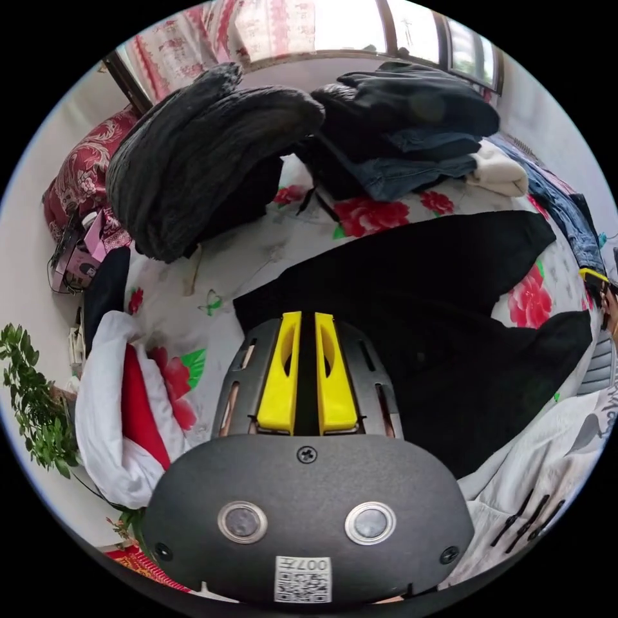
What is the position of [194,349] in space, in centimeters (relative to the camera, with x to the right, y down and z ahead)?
(-17.3, 5.3, 23.6)

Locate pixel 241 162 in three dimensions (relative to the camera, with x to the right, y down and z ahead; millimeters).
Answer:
(-82, -179, 161)

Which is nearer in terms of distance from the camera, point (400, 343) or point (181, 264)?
point (400, 343)

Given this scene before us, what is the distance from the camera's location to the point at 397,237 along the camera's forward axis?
0.232 meters

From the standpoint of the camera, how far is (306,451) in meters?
0.048

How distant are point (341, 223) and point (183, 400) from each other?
1.193ft

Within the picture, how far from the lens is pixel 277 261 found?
25.5 cm

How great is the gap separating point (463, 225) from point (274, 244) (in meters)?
0.319

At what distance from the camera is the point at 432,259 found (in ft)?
0.696

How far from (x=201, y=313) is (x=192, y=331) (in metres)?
0.033

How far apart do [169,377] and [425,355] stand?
36.8cm

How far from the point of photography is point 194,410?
0.685 ft

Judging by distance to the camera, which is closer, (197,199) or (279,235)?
(197,199)

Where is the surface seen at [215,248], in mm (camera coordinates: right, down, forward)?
(-171, -117, 287)

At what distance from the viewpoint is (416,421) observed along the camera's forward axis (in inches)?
6.37

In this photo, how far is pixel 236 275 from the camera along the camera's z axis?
0.854ft

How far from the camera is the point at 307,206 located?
27.9 cm

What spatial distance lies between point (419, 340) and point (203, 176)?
1.036ft

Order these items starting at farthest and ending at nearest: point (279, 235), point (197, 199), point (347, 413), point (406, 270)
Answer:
point (279, 235)
point (406, 270)
point (197, 199)
point (347, 413)

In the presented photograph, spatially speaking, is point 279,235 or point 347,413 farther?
point 279,235

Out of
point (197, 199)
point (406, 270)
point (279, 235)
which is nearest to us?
point (197, 199)

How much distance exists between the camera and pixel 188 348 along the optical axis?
0.238m

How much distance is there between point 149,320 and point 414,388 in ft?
1.485
